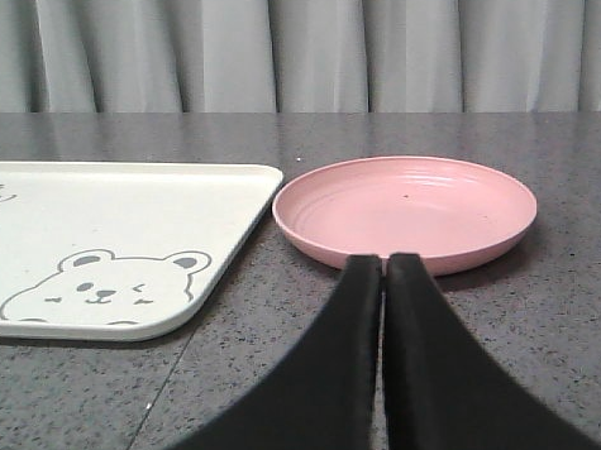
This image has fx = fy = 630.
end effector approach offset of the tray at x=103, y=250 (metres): 0.296
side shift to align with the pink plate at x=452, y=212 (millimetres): 58 right
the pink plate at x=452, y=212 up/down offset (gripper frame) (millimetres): 163 down
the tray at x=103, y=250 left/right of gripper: left
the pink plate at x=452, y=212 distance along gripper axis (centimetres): 35.1
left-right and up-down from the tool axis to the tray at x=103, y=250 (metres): 0.200 left / 0.163 down
